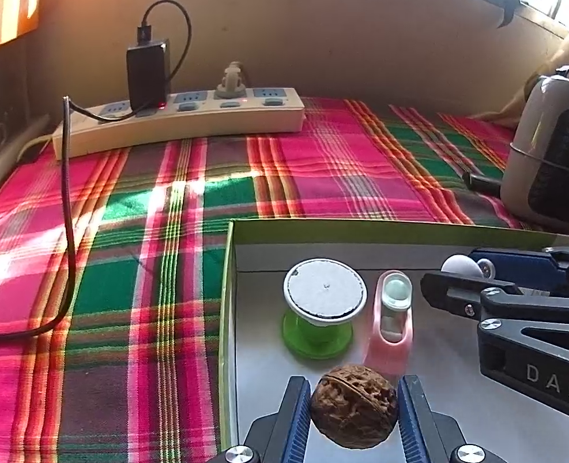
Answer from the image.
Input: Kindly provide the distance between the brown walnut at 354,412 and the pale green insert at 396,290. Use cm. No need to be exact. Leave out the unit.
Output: 7
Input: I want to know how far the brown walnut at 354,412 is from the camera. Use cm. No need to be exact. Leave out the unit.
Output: 10
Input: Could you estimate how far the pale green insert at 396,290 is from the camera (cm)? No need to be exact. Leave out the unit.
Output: 15
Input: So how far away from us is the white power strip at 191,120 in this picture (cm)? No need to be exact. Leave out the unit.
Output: 32
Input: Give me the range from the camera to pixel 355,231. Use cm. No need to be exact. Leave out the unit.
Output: 18
